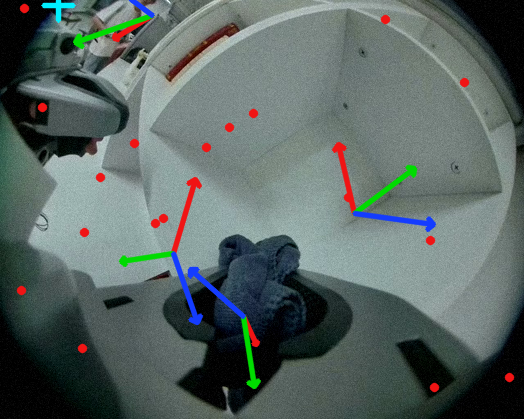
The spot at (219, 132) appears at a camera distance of 17.2 centimetres.
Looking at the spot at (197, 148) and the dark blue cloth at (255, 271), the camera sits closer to the dark blue cloth at (255, 271).
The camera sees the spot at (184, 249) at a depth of 10.0 centimetres.
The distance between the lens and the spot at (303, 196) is 28.0 centimetres.
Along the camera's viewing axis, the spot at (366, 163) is 22.2 centimetres out.
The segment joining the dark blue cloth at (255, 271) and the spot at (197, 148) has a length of 19.8 centimetres.
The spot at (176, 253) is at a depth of 9.4 centimetres.
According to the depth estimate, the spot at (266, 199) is 31.3 centimetres from the camera.
